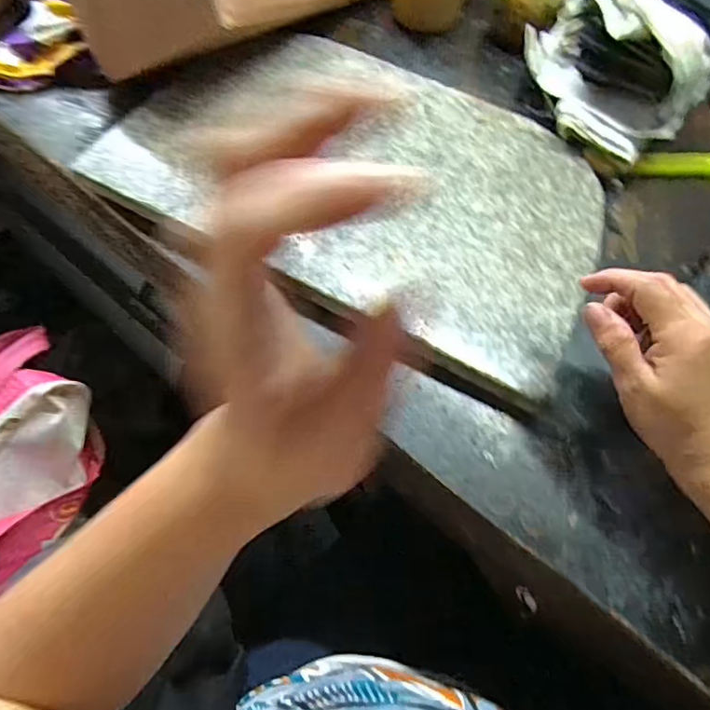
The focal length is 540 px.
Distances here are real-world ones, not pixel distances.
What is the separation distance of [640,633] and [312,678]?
23.3 cm

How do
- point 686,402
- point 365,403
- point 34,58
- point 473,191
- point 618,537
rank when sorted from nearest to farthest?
point 365,403, point 686,402, point 618,537, point 473,191, point 34,58

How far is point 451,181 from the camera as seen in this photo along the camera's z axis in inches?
17.97

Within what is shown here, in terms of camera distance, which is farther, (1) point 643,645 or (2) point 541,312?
(2) point 541,312

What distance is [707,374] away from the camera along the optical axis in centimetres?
30.2

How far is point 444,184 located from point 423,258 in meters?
0.083

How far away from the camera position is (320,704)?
36.5 cm

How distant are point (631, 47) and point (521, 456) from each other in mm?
344

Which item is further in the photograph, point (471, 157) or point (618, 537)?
point (471, 157)

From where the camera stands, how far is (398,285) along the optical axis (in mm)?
401

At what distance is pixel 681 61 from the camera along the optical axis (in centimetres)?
43.4

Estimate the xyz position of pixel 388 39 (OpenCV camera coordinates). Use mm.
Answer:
(36, -342, 578)

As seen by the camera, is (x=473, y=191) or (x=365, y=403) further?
(x=473, y=191)

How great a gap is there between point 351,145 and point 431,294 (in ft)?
0.548

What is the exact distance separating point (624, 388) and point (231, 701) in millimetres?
355

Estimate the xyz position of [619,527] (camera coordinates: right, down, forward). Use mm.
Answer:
(166, 109, 346)

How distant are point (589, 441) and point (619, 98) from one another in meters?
0.313

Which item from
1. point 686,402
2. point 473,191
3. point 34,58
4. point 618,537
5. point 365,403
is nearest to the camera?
point 365,403

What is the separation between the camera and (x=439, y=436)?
0.366 m

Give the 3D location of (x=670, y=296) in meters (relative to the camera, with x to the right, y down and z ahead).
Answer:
(0.179, -0.033, 0.310)

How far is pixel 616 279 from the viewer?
330 millimetres

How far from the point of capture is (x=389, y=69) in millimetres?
519

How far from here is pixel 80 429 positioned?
0.522m
